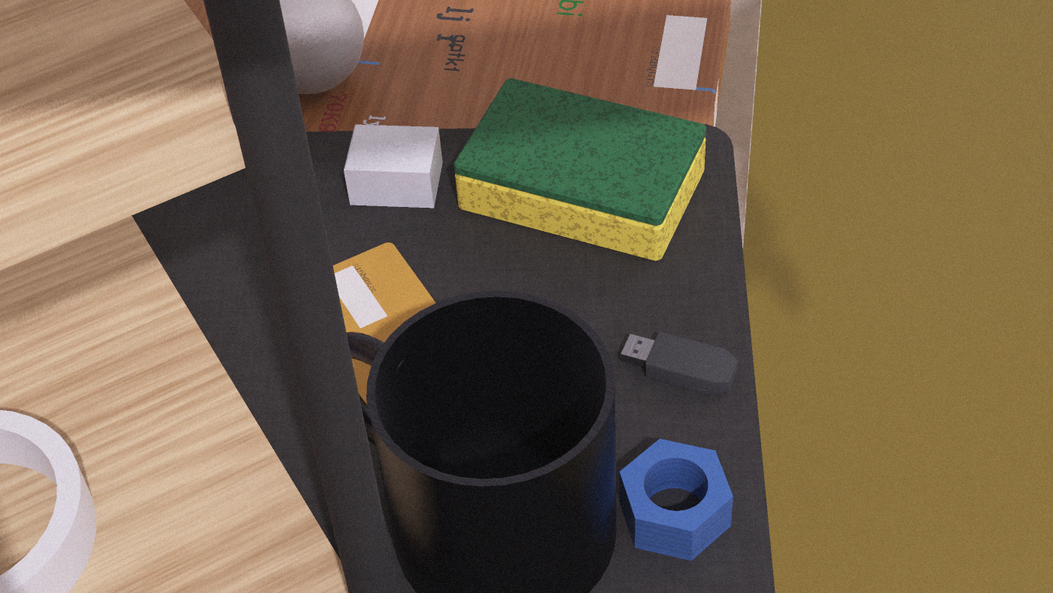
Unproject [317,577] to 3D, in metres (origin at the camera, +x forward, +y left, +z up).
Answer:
(0.605, 0.078, -0.105)

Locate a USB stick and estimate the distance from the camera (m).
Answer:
(682, 362), 0.670 m

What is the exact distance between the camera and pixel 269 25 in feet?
1.228

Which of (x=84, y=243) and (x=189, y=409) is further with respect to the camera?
(x=84, y=243)

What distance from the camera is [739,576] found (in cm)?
61.3

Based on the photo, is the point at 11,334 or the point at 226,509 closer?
the point at 226,509

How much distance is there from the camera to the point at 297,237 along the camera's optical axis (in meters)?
0.424

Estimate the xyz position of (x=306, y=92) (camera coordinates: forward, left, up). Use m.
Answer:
(0.793, 0.108, 0.100)

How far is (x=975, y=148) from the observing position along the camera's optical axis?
182.1 cm

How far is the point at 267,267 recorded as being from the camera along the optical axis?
0.731 m

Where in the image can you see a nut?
(681, 474)

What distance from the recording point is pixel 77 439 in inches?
25.72

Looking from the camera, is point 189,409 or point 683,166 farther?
point 683,166

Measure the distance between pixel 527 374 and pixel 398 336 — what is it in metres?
0.064

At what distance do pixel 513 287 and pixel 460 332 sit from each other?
117 millimetres

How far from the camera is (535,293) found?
71.3cm

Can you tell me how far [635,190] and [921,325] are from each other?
101.0 centimetres

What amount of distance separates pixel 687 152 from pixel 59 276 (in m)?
0.284

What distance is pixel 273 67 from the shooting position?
0.383 meters
